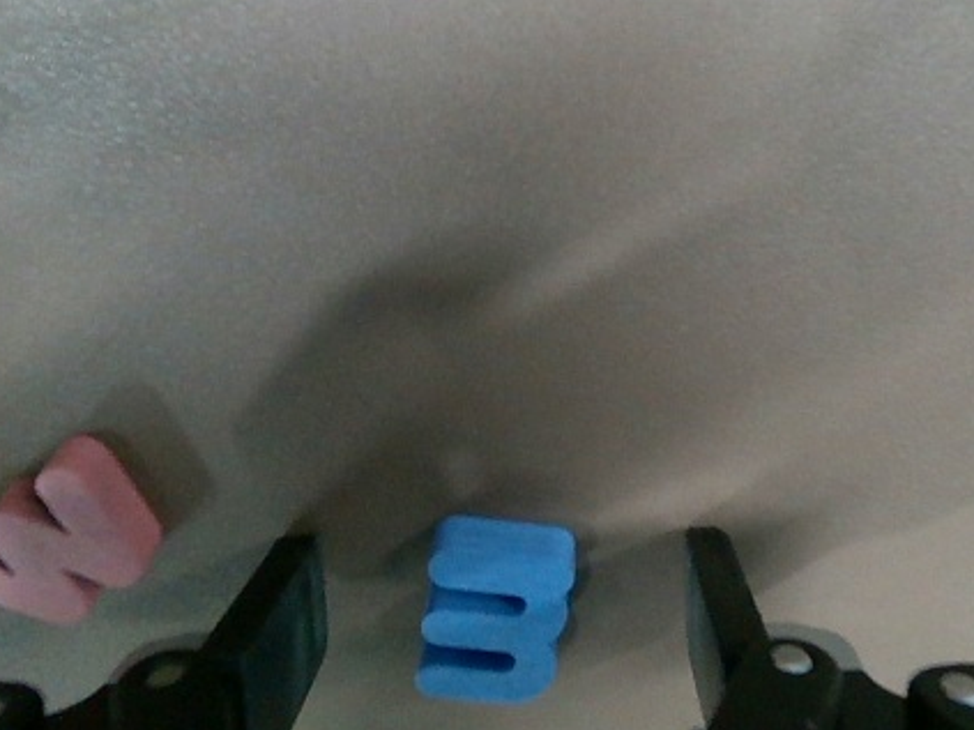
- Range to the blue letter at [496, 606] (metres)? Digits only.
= 0.148
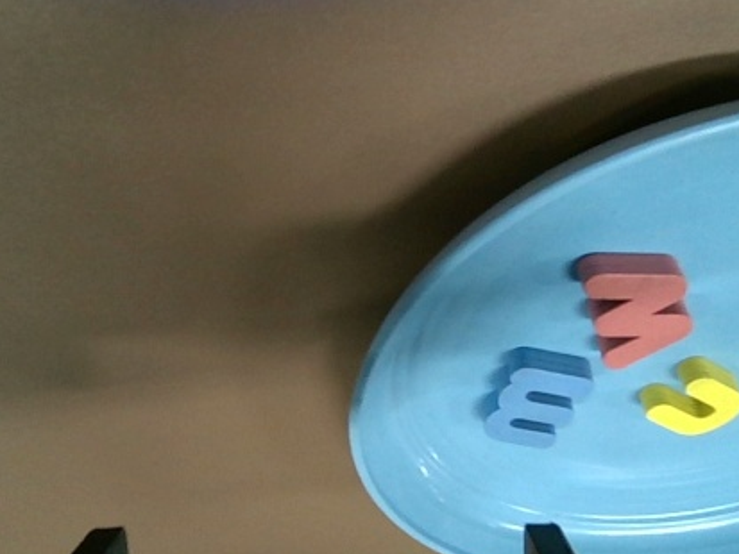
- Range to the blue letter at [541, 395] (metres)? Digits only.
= 0.202
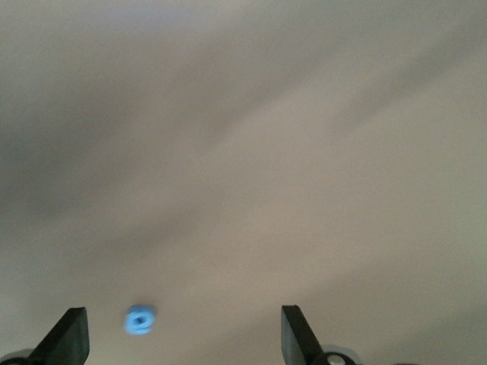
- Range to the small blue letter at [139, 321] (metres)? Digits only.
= 0.339
